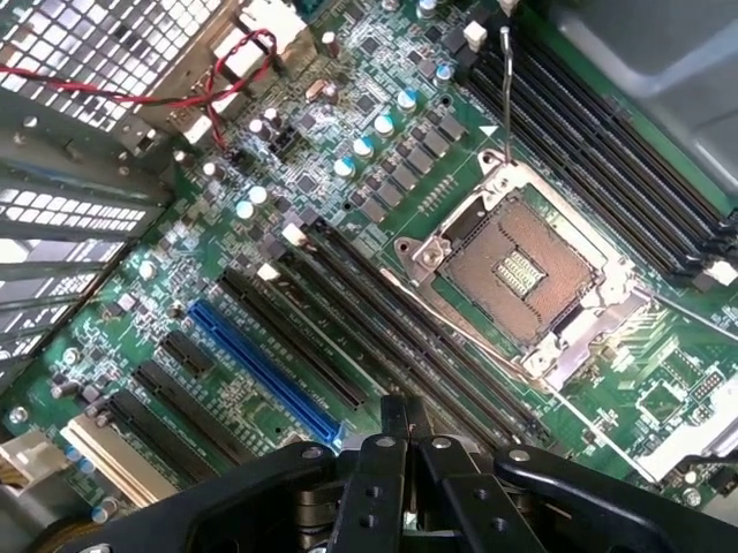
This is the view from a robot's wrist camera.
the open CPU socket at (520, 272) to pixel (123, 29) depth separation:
0.06 metres
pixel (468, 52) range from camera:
0.19 metres
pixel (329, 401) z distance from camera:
0.22 metres
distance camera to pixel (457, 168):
0.21 metres
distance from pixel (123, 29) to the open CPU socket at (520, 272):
0.18 metres
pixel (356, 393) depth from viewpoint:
0.21 metres
